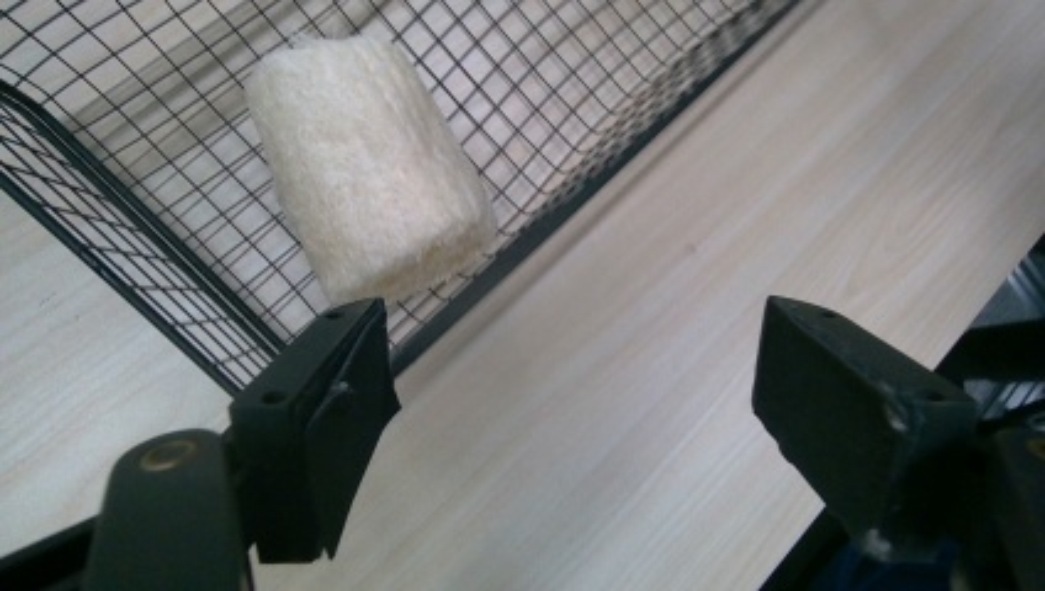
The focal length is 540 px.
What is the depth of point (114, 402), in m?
0.191
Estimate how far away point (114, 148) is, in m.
0.192
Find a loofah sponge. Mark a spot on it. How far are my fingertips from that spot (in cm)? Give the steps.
Where the fingertips would meet: at (568, 331), depth: about 11.4 cm
Loofah sponge: at (378, 185), depth: about 15.7 cm
Forward = object depth - fingertip depth = 15.7 - 11.4 = 4.3 cm
Right of the fingertips: about -5.2 cm
Down from the fingertips: about -4.0 cm
Straight-line distance = sqrt(forward^2 + right^2 + down^2) = sqrt(4.3^2 + (-5.2)^2 + (-4.0)^2) = 7.8 cm
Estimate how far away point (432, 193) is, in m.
0.159
